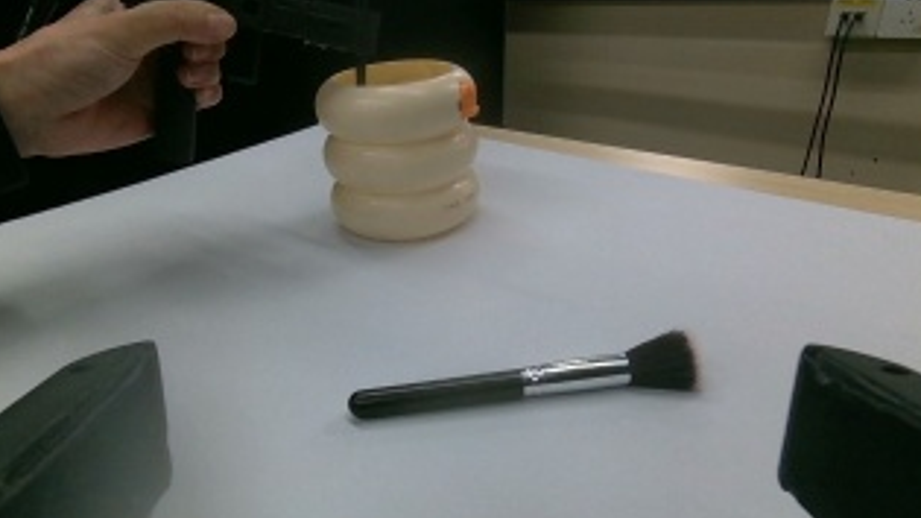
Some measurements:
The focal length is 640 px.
Operator: How wide must the gripper open to fit around the holder?
Robot: Roughly 9.7 centimetres.
Operator: If I'm looking through this camera, how far away is the holder?
Robot: Roughly 38.2 centimetres.
